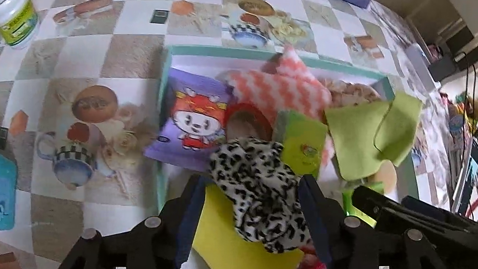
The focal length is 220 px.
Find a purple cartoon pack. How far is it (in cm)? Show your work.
Pixel: (193, 131)
Opposite edges: (168, 114), (224, 131)
Apparent size = sqrt((224 - 168)**2 + (131 - 114)**2) = 59 px
Physical size ~ 4.2 cm
Distance = focal length * physical size / apparent size = 220 * 4.2 / 59 = 15.7 cm
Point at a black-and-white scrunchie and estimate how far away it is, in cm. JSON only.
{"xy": [248, 168], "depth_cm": 14.2}
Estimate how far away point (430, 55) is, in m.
0.453
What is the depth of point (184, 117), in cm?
15.1
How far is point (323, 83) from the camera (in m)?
0.248
